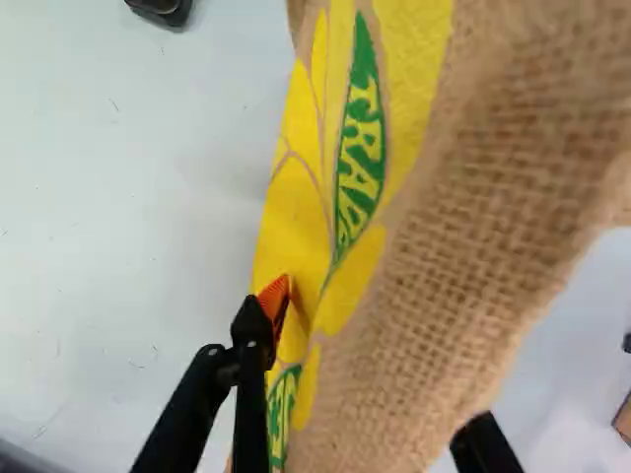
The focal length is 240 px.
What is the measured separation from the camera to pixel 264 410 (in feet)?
0.311

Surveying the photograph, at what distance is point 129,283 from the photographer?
31.3cm

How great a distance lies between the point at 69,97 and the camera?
26.5 centimetres

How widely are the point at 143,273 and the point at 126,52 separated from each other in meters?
0.267

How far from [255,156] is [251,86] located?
8.4 cm

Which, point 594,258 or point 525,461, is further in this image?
point 525,461

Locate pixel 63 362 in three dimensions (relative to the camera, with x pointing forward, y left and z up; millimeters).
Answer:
(318, 365, -162)

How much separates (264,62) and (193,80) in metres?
0.089

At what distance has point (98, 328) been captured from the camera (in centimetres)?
31.7

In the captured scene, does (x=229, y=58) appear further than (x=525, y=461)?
No

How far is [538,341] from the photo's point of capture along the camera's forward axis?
0.438 m

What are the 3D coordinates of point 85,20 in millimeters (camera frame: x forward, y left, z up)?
(252, 276, 262)

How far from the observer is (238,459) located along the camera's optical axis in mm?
78

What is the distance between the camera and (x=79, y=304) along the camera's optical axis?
0.308m

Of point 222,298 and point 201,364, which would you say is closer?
point 201,364

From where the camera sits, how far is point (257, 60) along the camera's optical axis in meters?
0.288

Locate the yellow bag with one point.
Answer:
(434, 246)

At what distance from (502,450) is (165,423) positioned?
12.3 cm
